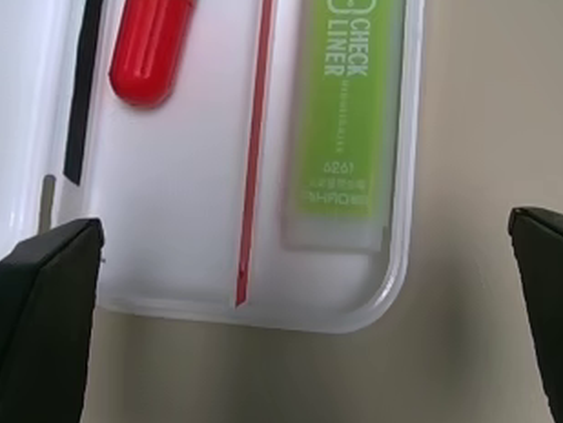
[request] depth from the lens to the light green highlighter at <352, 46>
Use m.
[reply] 0.17
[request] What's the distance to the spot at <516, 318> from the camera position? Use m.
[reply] 0.17
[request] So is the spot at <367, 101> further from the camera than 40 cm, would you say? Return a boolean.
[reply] false
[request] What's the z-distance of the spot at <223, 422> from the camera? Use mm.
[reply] 171
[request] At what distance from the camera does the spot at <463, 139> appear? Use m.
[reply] 0.18
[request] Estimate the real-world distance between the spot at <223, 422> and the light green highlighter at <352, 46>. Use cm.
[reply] 9
